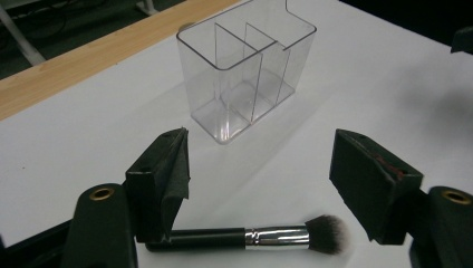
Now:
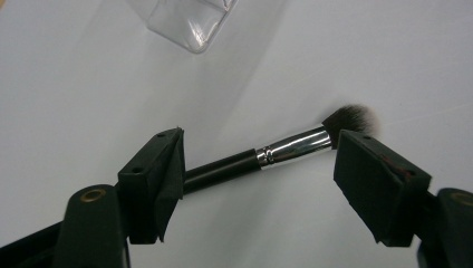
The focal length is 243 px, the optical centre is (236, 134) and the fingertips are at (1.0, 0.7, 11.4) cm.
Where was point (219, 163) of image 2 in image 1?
[212, 230]
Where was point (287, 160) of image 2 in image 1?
[269, 246]
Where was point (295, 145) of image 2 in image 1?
[279, 234]
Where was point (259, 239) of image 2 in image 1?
out of view
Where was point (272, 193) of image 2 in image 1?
out of view
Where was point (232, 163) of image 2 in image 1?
[223, 234]
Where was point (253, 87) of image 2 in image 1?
[256, 180]
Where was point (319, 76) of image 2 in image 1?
[308, 187]
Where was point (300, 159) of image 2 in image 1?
[281, 249]
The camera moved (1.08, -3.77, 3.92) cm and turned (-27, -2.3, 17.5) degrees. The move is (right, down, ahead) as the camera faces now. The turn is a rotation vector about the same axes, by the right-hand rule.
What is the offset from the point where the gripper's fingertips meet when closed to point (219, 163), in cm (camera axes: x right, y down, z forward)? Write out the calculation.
Same point in image 1: (212, 230)
Lens distortion: small
With the camera's turn undone = (212, 230) rotated by (27, 2.3, -17.5) degrees = (234, 114)
Parallax in y = 114 − 163 = -49 px
Pixels from centre = 114 − 134 = -20 px
Depth = (focal length × move down − pixels from centre × move ahead) / parallax = (243 × (-3.77) − (-20) × 3.92) / (-49) = (-916.11 − (-78.4)) / (-49) = -837.71 / (-49) = 17.1 cm
Right of the camera = (x − centre x) × depth / focal length = (219 − 236) × 17.1 / 243 = -1.2 cm
Down from the camera = (y − centre y) × depth / focal length = (163 − 134) × 17.1 / 243 = 2.0 cm
From the fingertips = (right, down, depth) − fingertips = (-1.2, 2.0, 17.1) − (1.0, 0.7, 11.4) = (-2.2, 1.3, 5.7) cm
Between the fingers? no
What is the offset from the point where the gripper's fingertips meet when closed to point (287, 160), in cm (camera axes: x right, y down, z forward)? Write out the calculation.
Same point in image 1: (269, 246)
Lens distortion: small
With the camera's turn undone = (269, 246) rotated by (27, 2.3, -17.5) degrees = (289, 111)
Parallax in y = 111 − 160 = -49 px
Pixels from centre = 111 − 134 = -23 px
Depth = (focal length × move down − pixels from centre × move ahead) / parallax = (243 × (-3.77) − (-23) × 3.92) / (-49) = (-916.11 − (-90.16)) / (-49) = -825.95 / (-49) = 16.9 cm
Right of the camera = (x − centre x) × depth / focal length = (287 − 236) × 16.9 / 243 = 3.5 cm
Down from the camera = (y − centre y) × depth / focal length = (160 − 134) × 16.9 / 243 = 1.8 cm
From the fingertips = (right, down, depth) − fingertips = (3.5, 1.8, 16.9) − (1.0, 0.7, 11.4) = (2.5, 1.1, 5.5) cm
Between the fingers? no
